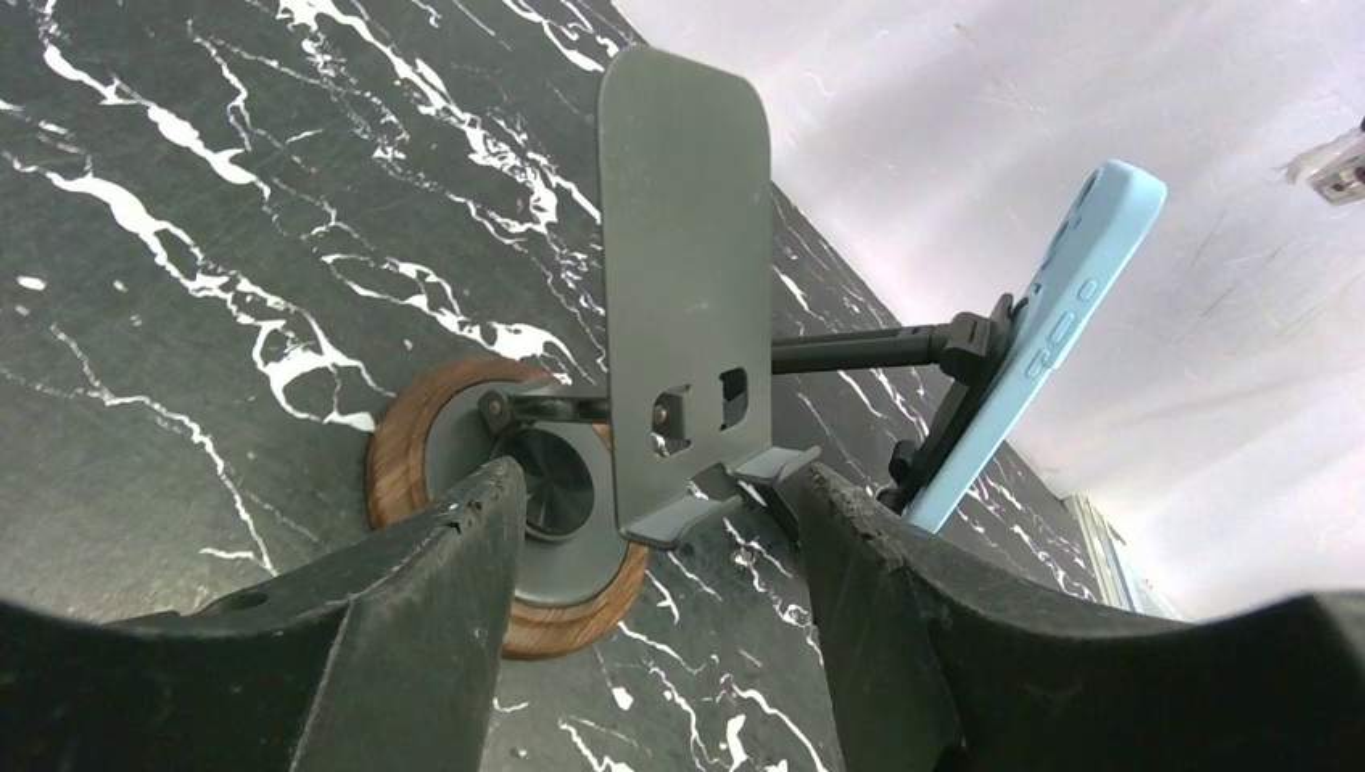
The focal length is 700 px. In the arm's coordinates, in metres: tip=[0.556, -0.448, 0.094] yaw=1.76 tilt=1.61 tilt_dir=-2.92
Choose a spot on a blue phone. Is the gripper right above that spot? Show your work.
Blue phone: pixel (1121, 200)
Spot straight below the gripper: (648, 482)
Error right in the picture ≈ 0.098 m
Error up in the picture ≈ 0.096 m
Picture right, in the arm's axes = (cos(yaw), sin(yaw)) = (cos(1.76), sin(1.76)) = (-0.188, 0.982)
Picture up, in the arm's axes = (-sin(yaw), cos(yaw)) = (-0.982, -0.188)
Move = error right × picture right + error up × picture up = 0.098 × (-0.188, 0.982) + 0.096 × (-0.982, -0.188) = (-0.113, 0.078) m
Goal = tip + move = (0.556, -0.448) + (-0.113, 0.078) = (0.443, -0.370) m
Distance to move = √((-0.113)² + 0.078²) = 0.137 m
Lined up (within 0.02 m)? 0.137 ≥ 0.02, so no
